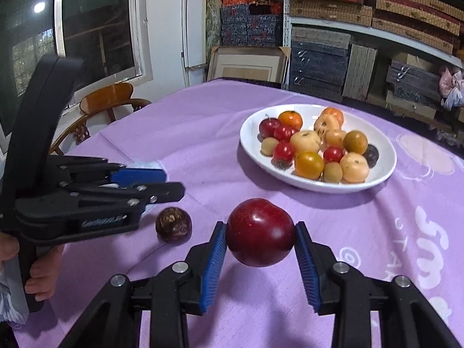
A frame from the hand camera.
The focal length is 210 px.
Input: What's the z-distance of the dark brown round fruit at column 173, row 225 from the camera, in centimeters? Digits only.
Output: 20.4
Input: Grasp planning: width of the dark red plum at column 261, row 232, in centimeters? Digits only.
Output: 4.1
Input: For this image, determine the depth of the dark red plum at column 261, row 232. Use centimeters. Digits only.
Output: 11.2
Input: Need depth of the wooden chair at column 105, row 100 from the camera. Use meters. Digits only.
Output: 0.836
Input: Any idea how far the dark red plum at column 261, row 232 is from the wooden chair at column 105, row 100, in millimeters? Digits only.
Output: 1164
